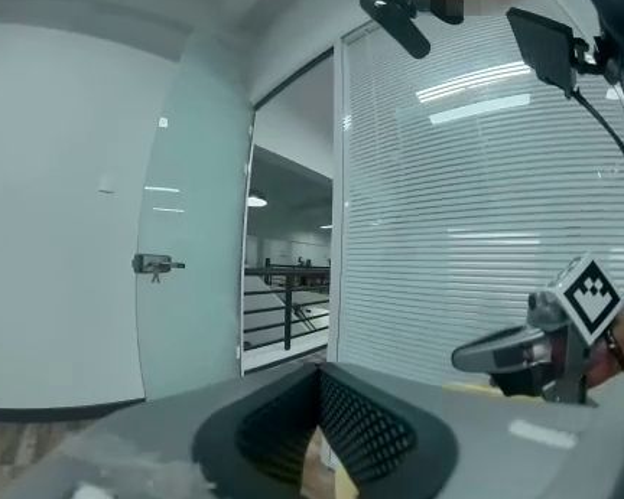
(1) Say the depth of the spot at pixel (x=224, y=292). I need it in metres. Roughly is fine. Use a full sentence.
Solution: The spot at pixel (x=224, y=292) is at a depth of 1.33 m.
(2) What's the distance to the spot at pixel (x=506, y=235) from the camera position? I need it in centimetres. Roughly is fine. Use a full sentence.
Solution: Along the camera's viewing axis, the spot at pixel (x=506, y=235) is 53 cm out.
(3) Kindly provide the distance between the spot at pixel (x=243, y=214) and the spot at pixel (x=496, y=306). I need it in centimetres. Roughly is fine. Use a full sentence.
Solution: The vector from the spot at pixel (x=243, y=214) to the spot at pixel (x=496, y=306) has a length of 155 cm.
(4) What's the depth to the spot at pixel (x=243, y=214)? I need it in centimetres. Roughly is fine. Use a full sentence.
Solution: The spot at pixel (x=243, y=214) is at a depth of 157 cm.
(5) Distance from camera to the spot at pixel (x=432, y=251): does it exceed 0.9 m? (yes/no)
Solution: no
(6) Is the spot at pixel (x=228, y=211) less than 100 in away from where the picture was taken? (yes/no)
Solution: yes
